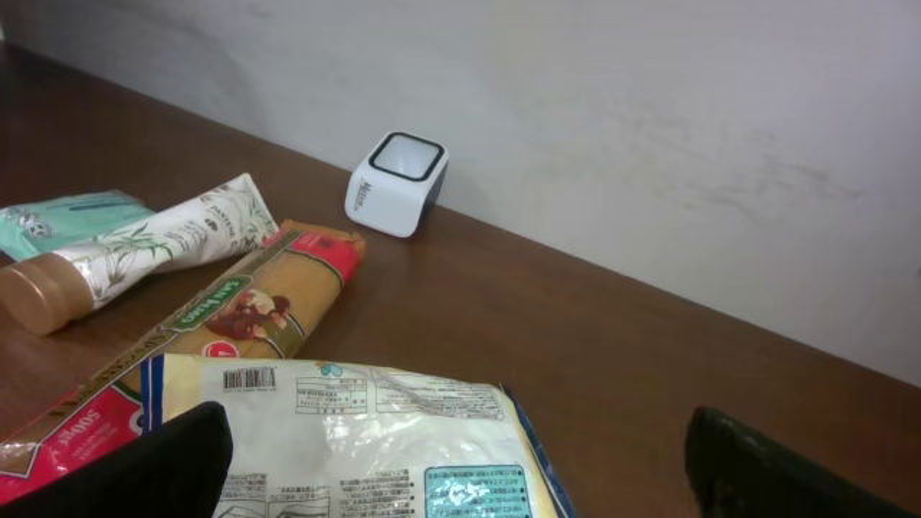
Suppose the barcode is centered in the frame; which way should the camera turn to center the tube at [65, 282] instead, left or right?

left

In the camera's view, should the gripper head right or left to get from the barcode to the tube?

left

